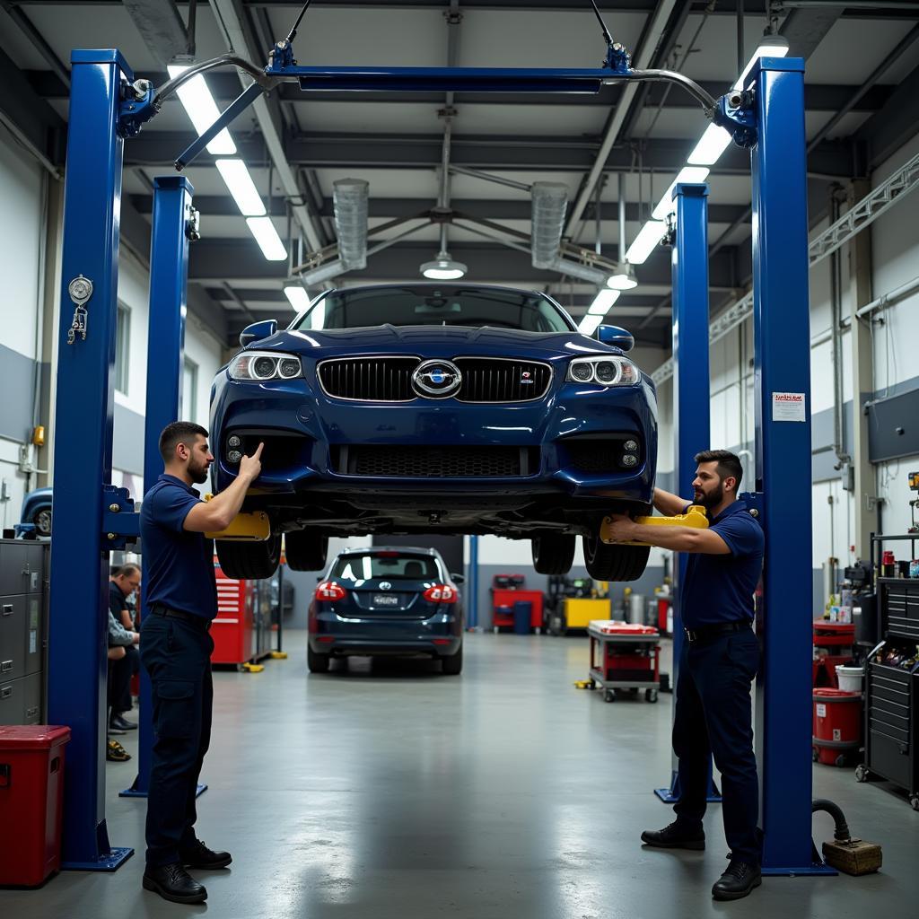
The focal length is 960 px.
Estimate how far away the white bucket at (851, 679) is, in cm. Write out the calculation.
Edge pixels: (836, 676), (864, 676)
Real size ≈ 19.3 cm
Apparent size = 864 - 836 = 28 px
Distance from the camera = focal length * real size / apparent size = 960 * 19.3 / 28 = 661.7 cm
